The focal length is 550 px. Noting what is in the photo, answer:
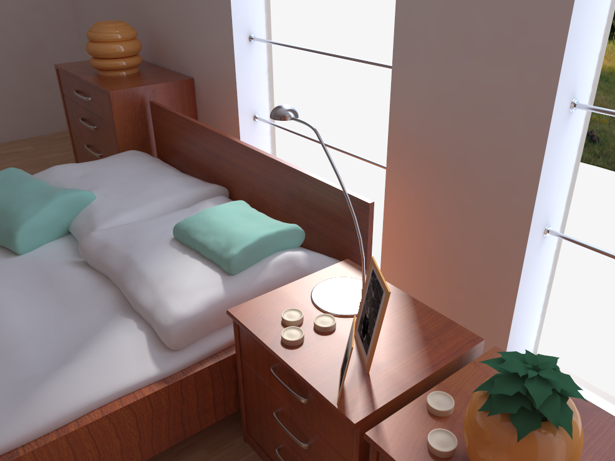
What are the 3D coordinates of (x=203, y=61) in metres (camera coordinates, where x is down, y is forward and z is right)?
(-0.77, 2.50, -0.47)

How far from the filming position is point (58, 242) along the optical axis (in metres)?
1.86

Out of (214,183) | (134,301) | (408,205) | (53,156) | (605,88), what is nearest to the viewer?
(134,301)

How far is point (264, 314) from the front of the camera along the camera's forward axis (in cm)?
127

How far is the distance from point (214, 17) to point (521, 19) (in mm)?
1430

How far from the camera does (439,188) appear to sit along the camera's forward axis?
1.60m

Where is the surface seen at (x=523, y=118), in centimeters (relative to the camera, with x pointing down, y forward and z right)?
(-27, 133, 52)

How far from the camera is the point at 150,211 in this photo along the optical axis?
1.91 metres

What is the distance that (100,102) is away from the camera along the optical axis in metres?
2.56

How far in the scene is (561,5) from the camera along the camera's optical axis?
1.18m

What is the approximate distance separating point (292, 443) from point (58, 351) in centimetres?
62

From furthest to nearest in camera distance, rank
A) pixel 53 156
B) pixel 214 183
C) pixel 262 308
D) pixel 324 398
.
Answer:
pixel 53 156
pixel 214 183
pixel 262 308
pixel 324 398

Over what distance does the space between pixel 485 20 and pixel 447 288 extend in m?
0.78

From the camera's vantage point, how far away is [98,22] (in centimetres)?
266

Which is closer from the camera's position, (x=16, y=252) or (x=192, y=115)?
(x=16, y=252)

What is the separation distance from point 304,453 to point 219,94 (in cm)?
171

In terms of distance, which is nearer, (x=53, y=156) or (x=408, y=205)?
(x=408, y=205)

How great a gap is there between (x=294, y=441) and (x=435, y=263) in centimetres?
73

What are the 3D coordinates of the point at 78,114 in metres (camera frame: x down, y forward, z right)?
(-0.61, 2.90, -1.20)

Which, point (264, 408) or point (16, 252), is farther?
point (16, 252)

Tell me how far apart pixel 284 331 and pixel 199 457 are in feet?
1.64

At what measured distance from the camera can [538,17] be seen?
1.23 m

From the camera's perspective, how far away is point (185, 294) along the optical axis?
1.40m
